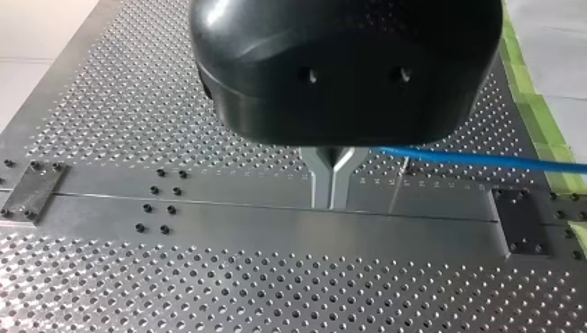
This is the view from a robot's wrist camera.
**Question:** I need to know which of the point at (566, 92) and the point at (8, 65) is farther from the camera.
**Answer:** Probably the point at (8, 65).

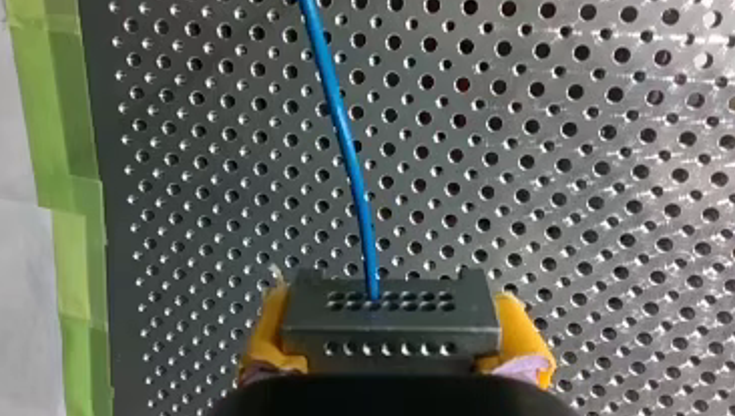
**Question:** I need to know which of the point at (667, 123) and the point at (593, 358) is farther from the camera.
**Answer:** Probably the point at (593, 358).

